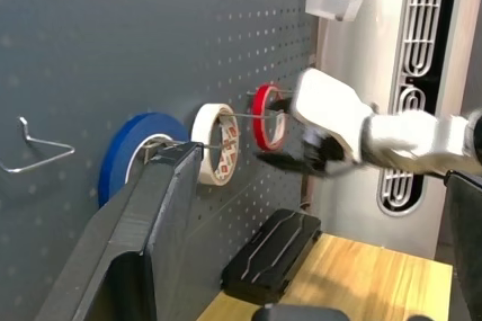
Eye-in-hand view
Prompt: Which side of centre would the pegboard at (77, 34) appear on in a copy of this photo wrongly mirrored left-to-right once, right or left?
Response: right

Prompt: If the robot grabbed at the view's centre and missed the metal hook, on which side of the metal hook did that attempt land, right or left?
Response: right

